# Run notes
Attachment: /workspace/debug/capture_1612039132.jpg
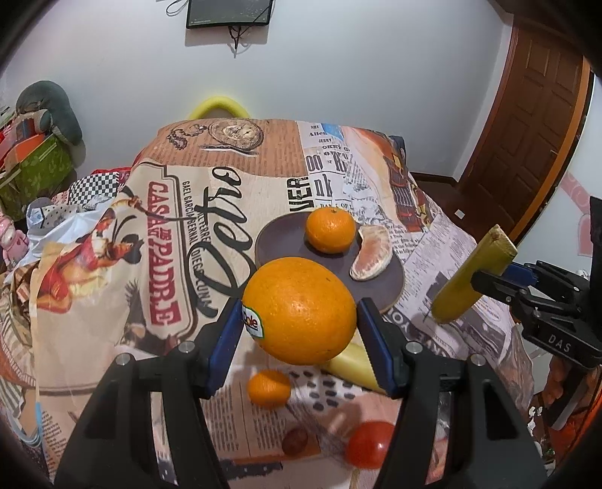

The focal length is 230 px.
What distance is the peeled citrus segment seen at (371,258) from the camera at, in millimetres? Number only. 288
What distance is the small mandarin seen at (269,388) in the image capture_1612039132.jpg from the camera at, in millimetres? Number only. 158
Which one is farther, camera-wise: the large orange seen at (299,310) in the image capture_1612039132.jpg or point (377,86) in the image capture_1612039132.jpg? point (377,86) in the image capture_1612039132.jpg
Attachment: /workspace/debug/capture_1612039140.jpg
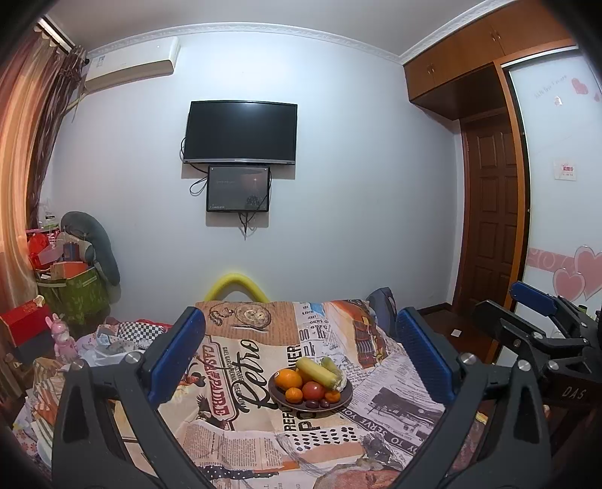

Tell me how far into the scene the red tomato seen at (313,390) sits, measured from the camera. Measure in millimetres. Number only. 413
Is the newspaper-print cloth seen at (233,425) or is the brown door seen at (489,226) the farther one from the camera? brown door
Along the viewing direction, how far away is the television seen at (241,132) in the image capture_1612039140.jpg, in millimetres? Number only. 1304
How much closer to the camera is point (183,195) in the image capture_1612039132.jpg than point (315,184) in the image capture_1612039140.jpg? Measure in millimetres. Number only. 1206
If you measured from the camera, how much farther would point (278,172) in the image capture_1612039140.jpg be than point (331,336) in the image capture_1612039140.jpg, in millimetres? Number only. 784
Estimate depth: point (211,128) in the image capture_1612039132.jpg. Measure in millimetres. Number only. 438
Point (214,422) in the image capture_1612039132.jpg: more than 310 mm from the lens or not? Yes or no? no
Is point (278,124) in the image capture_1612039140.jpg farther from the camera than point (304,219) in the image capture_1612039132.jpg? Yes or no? yes
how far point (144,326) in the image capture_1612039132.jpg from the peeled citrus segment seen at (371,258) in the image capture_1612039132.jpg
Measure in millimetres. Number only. 276
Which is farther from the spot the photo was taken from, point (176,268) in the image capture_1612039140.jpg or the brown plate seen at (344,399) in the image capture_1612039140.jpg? point (176,268) in the image capture_1612039140.jpg
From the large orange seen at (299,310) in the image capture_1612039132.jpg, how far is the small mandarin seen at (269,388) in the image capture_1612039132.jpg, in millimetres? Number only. 109
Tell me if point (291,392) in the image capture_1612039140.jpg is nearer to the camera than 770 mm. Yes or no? yes
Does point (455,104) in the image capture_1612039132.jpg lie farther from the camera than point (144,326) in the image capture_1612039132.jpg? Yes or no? yes
